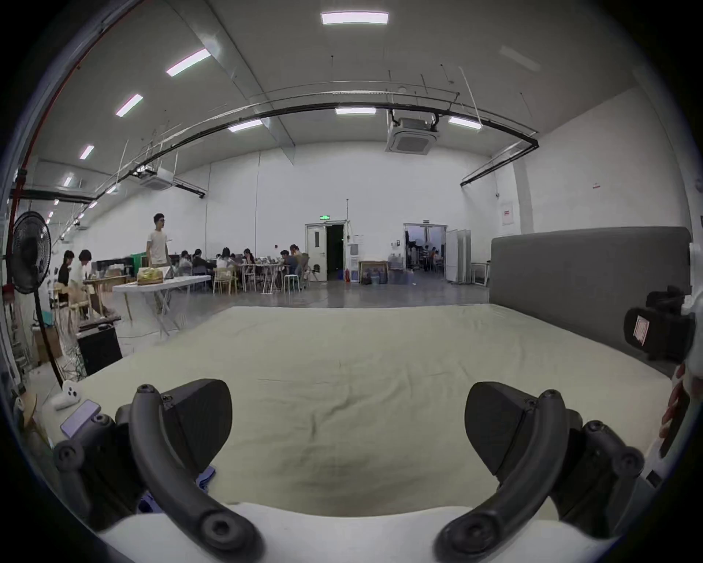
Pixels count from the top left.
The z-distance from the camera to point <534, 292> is 92 cm.
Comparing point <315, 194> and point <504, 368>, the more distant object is point <315, 194>.
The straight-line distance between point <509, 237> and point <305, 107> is 388 cm.
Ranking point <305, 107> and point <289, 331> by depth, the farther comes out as point <305, 107>.
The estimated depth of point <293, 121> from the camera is 521 cm.
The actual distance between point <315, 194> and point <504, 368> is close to 765 cm.
